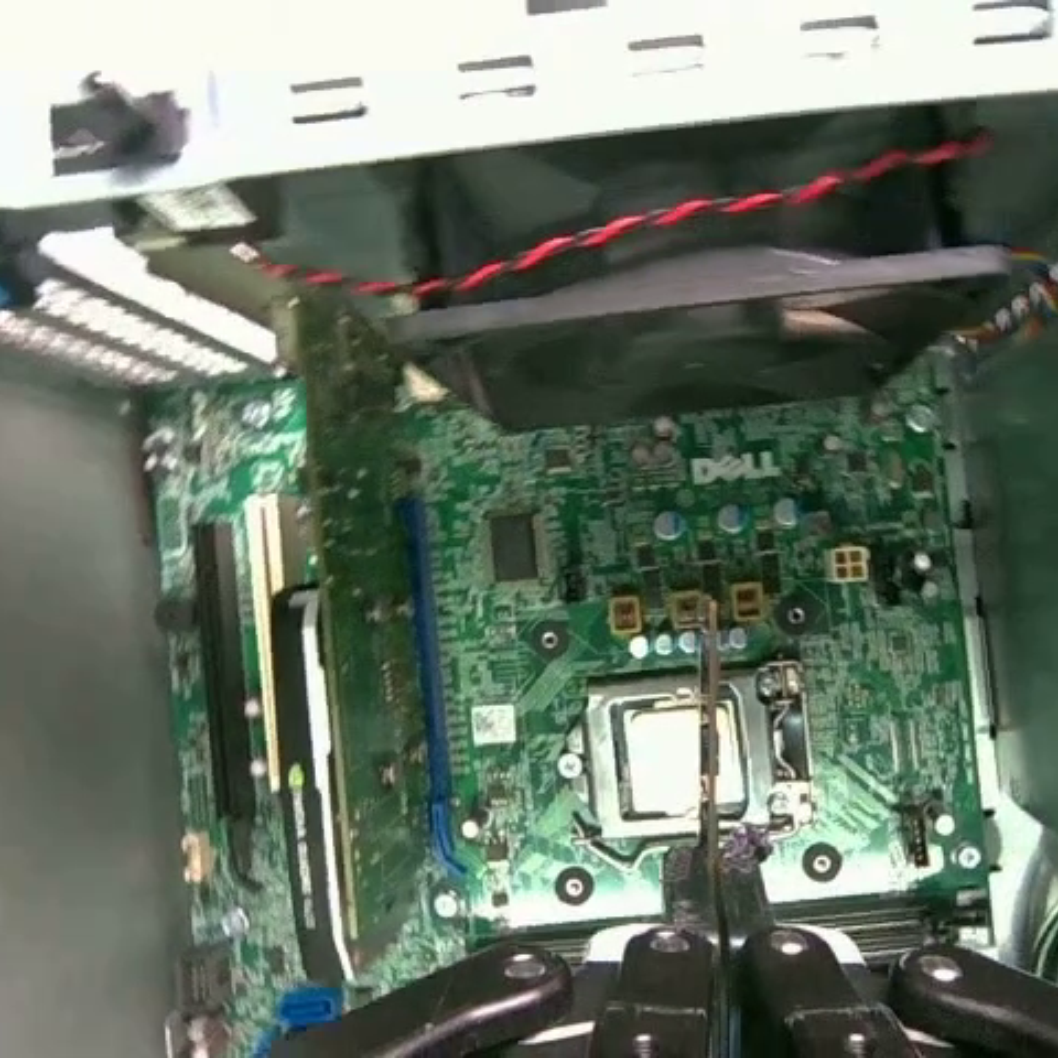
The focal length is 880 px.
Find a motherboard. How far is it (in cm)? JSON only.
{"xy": [441, 622], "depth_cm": 26.8}
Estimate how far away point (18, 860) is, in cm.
20.8
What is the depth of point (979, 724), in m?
0.270
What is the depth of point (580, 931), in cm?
26.4
